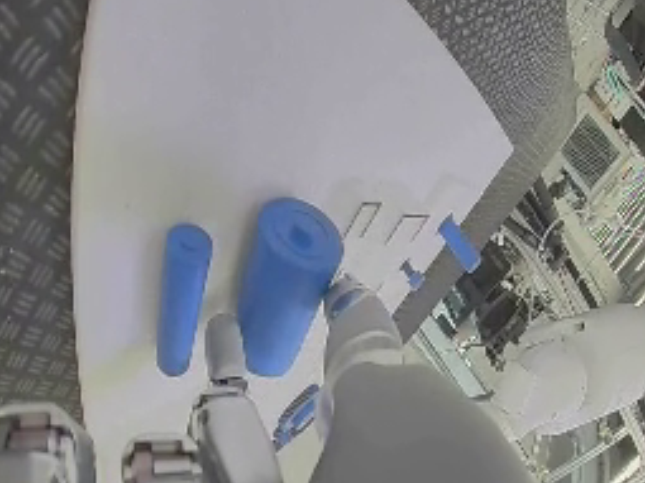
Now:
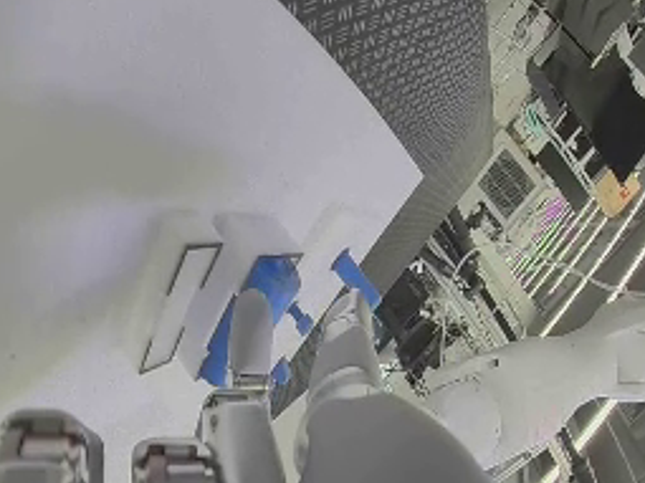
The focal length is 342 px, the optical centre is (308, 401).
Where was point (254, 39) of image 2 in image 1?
[406, 47]
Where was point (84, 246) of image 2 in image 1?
[284, 193]
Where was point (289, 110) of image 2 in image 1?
[423, 98]
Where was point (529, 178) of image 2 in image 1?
[613, 145]
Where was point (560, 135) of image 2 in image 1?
[643, 99]
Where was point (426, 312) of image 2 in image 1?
[508, 284]
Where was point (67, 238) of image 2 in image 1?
[274, 186]
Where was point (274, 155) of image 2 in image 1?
[409, 133]
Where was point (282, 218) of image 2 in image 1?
[406, 182]
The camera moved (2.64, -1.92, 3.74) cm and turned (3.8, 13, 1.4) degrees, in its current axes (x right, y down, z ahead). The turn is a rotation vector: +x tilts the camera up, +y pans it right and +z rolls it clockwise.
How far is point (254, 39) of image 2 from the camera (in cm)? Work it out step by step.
Same point in image 1: (406, 47)
Lens distortion: too large to triangulate
Depth ≈ 7.6 cm
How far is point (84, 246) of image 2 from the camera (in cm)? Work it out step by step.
Same point in image 1: (284, 193)
Lens distortion: too large to triangulate
Depth ≈ 8.2 cm
